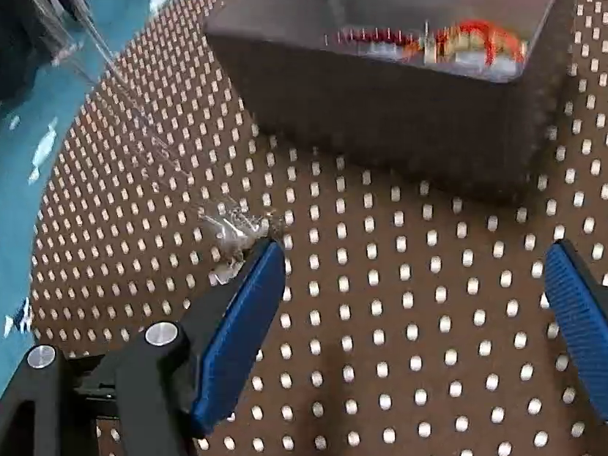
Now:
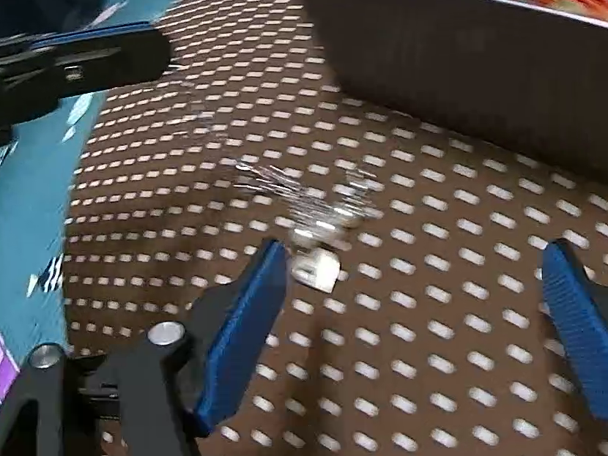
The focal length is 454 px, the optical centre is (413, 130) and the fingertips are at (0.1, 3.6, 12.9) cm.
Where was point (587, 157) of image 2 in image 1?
[481, 183]
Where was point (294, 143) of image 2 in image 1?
[229, 181]
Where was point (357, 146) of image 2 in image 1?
[280, 182]
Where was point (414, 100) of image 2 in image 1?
[325, 139]
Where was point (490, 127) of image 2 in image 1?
[393, 160]
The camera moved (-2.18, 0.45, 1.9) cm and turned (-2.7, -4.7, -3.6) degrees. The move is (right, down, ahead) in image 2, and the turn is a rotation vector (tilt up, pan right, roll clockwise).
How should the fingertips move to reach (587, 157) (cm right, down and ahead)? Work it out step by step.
Match in image 1: (481, 183)
Lens distortion: too large to triangulate
Estimated depth ≈ 14.9 cm
Right of the camera ≈ 6.0 cm
Down from the camera ≈ 0.9 cm
From the fingertips = (right, down, depth) − fingertips = (6.0, 0.9, 14.9) − (0.1, 3.6, 12.9) = (5.9, -2.7, 2.0) cm
Would closing now pinch that exact spot? no
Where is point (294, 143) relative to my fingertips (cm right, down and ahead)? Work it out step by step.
Match in image 1: (229, 181)
Lens distortion: too large to triangulate
Estimated depth ≈ 19.6 cm
Right of the camera ≈ -5.3 cm
Down from the camera ≈ 0.6 cm
From the fingertips = (right, down, depth) − fingertips = (-5.3, 0.6, 19.6) − (0.1, 3.6, 12.9) = (-5.4, -3.0, 6.7) cm
Would closing now pinch that exact spot? no
